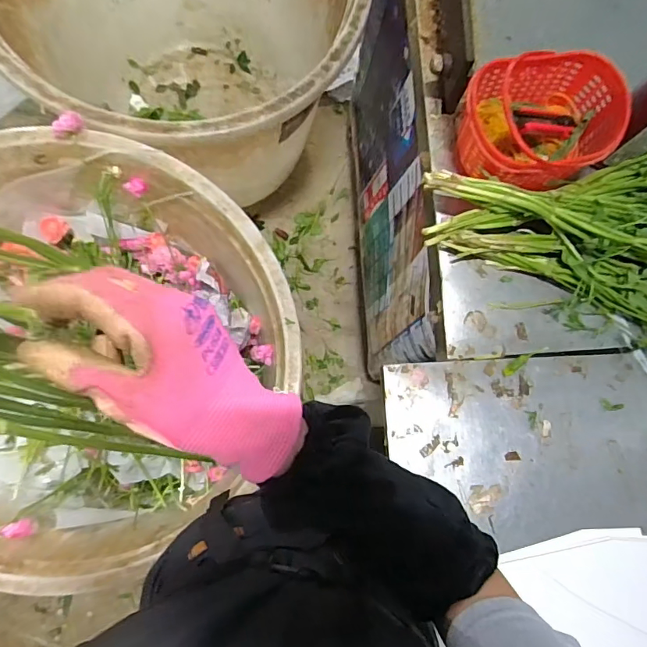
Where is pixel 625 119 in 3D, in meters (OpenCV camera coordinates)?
(0.387, -0.249, 0.656)

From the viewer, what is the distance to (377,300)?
45.41 inches

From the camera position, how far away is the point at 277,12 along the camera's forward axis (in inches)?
60.17

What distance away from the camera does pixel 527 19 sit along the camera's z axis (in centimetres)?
78.7

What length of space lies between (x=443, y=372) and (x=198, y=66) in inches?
51.36

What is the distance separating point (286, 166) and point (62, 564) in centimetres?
111.1

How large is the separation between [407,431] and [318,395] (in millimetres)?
791

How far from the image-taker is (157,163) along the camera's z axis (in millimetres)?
901

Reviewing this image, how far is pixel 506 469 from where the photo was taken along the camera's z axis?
62.8 cm

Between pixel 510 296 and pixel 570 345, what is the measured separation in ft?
0.370

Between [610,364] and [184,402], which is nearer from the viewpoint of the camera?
[184,402]

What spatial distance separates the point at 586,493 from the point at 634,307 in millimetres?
277

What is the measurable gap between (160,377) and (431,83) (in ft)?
2.173

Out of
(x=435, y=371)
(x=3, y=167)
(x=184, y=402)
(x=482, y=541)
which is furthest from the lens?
(x=3, y=167)

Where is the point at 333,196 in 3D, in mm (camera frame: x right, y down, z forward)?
(40, -359, 1574)

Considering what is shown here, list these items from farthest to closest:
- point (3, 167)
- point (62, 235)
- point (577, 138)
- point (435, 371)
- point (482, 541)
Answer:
point (62, 235), point (3, 167), point (577, 138), point (435, 371), point (482, 541)

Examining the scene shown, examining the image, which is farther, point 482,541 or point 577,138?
point 577,138

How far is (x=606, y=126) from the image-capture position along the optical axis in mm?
687

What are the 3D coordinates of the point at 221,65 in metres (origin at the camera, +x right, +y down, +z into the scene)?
(-0.281, -0.709, 1.607)

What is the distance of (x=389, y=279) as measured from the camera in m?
1.072

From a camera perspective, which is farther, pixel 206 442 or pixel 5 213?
pixel 5 213

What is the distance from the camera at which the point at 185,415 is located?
0.237 metres

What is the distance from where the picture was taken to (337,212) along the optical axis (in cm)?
154.3
